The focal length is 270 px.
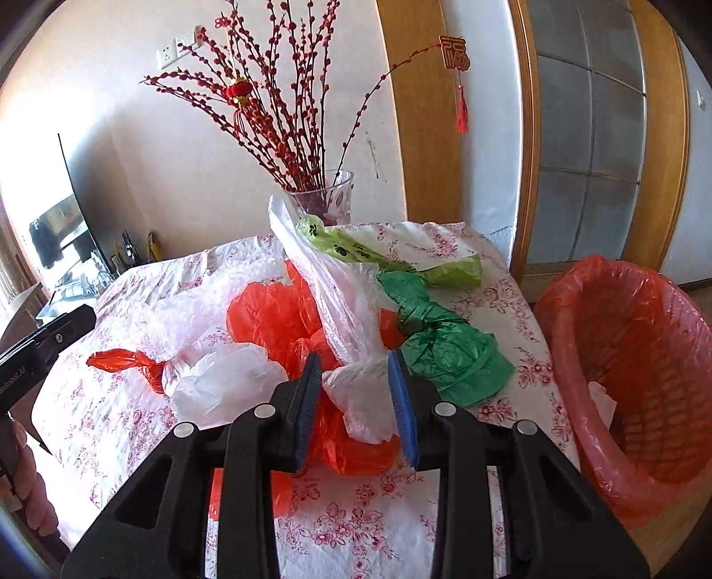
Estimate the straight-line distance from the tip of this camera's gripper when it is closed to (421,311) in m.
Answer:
0.080

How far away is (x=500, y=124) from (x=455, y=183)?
22.0 cm

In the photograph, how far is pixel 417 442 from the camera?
0.215 ft

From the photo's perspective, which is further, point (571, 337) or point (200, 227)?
point (200, 227)

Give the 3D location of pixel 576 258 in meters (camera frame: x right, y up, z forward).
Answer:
(1.165, 0.162, 1.090)

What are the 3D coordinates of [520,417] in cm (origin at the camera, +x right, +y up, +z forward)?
(11.0, -8.5, 14.4)

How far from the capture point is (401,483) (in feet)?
0.425

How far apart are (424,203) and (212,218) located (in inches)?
26.94

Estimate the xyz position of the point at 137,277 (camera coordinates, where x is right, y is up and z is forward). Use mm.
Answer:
(-398, 22, 387)

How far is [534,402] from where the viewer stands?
0.149m

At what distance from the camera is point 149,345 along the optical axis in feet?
0.513

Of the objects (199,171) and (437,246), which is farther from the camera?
(199,171)

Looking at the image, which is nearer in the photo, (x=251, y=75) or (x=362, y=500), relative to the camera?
(x=362, y=500)

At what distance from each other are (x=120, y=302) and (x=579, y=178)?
1564 millimetres

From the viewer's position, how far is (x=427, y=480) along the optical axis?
12.8 cm

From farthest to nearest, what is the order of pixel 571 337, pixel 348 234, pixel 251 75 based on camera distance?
pixel 251 75 → pixel 348 234 → pixel 571 337

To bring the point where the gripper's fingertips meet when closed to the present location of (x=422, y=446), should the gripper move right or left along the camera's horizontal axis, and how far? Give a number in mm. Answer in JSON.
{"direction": "right", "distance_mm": 17}

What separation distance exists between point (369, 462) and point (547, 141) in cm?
122.0

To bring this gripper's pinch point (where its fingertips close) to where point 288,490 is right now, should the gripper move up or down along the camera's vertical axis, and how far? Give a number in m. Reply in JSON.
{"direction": "down", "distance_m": 0.073}

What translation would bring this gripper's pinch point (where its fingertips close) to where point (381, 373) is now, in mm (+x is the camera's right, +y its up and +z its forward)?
(12, -4, 1)

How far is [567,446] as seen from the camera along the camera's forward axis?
0.116 meters

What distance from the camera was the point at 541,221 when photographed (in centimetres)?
101.1

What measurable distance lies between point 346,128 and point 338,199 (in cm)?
30.4

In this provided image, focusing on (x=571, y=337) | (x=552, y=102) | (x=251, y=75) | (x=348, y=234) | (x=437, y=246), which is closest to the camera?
(x=571, y=337)

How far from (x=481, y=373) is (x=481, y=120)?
688 millimetres

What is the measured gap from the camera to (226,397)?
0.092 metres

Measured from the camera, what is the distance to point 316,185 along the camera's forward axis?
0.461 metres
